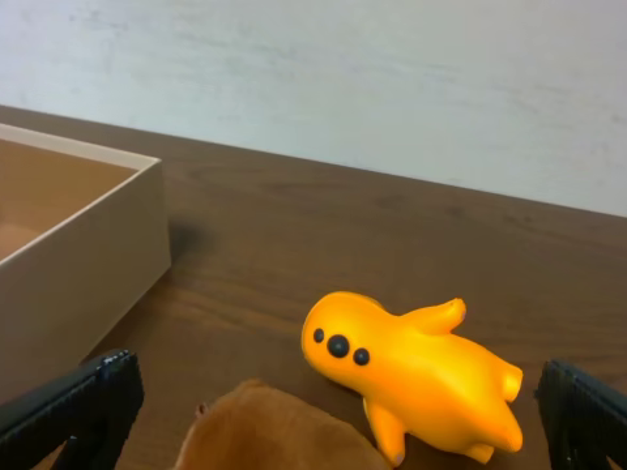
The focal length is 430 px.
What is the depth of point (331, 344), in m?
0.262
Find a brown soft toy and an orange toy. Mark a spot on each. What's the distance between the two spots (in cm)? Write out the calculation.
Brown soft toy: pixel (263, 431), depth ≈ 19.4 cm
Orange toy: pixel (434, 383), depth ≈ 23.5 cm
Difference in the image plane ≈ 8.9 cm
Depth difference = 23.5 − 19.4 = 4.1 cm
Total distance = √(difference in the image plane² + depth difference²) = √(8.9² + 4.1²) = 9.8 cm
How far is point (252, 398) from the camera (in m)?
0.204
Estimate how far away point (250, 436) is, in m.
0.194
